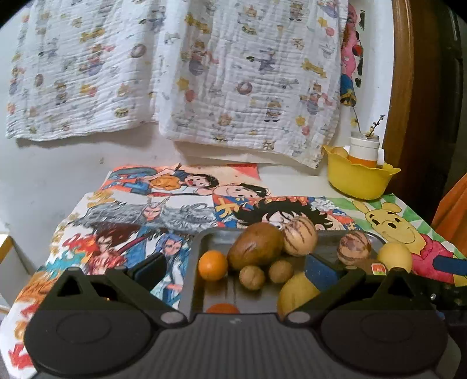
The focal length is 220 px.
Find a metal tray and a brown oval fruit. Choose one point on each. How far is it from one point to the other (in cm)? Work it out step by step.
Metal tray: pixel (200, 294), depth ≈ 21.0 cm
Brown oval fruit: pixel (258, 246), depth ≈ 23.6 cm
Difference across the image ≈ 7.8 cm
Depth difference = 23.6 - 21.0 = 2.6 cm
Straight-line distance = √(difference across the image² + depth difference²) = √(7.8² + 2.6²) = 8.2 cm
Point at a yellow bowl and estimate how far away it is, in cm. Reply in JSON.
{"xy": [359, 180], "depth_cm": 44.7}
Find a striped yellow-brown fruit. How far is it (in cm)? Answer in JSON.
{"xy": [300, 234], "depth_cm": 26.2}
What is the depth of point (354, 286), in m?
0.08
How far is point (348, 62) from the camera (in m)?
0.47
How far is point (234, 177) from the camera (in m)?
0.53
